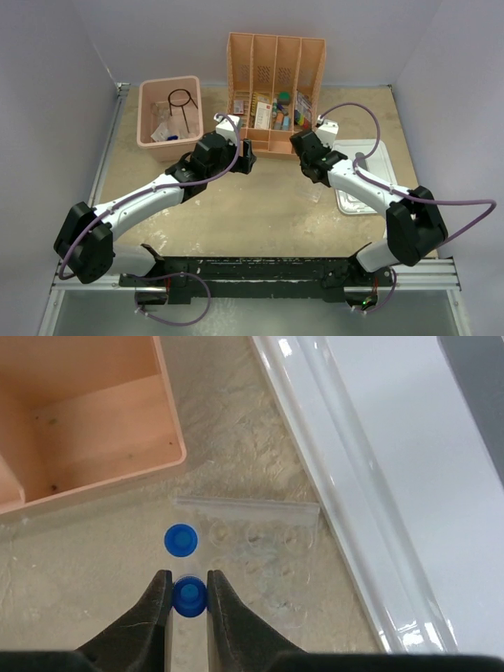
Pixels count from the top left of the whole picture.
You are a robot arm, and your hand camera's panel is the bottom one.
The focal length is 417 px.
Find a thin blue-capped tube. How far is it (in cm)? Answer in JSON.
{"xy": [188, 597], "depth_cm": 13.9}
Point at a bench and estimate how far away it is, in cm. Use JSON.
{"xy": [69, 577], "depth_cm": 24.5}
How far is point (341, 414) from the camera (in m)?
0.229
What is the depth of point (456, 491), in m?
0.227
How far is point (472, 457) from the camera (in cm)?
22.6
